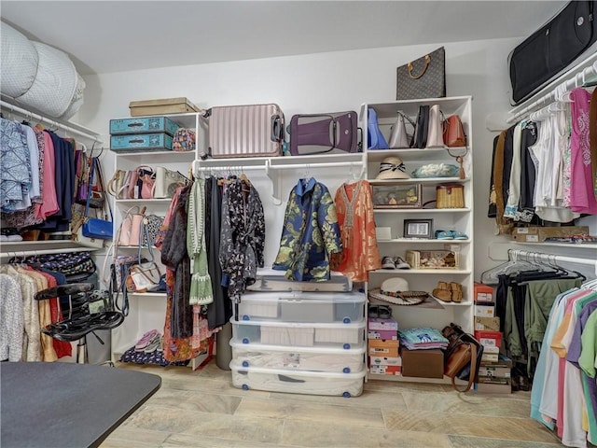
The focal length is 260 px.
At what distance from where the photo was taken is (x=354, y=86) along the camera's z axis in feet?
7.80

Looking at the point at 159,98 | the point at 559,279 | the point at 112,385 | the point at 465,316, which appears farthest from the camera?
the point at 159,98

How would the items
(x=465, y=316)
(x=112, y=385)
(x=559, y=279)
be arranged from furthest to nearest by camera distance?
(x=465, y=316)
(x=559, y=279)
(x=112, y=385)

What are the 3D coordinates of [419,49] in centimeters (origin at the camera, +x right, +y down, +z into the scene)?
(105, -152, 230)

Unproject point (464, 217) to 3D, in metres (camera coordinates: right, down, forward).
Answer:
(1.30, -0.05, 2.07)

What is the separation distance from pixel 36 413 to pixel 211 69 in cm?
276

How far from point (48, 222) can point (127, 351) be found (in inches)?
48.8

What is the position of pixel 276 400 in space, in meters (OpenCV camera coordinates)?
(-0.15, 1.19, 1.78)

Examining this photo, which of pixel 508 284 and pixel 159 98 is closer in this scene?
pixel 508 284

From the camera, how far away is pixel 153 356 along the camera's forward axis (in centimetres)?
224

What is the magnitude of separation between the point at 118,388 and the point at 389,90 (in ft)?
8.66

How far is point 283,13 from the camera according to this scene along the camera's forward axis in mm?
1936

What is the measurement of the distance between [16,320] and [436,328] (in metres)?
3.08

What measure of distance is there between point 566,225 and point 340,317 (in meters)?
1.72

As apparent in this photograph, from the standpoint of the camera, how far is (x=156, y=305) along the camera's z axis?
254cm

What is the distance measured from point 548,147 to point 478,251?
94 centimetres

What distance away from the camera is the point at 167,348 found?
6.45 feet

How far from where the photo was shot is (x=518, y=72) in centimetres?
207

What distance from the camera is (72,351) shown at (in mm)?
2029

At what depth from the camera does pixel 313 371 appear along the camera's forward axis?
6.03 ft

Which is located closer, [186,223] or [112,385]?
[112,385]

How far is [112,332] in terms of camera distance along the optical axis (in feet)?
7.70

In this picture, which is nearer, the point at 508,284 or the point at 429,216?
the point at 508,284
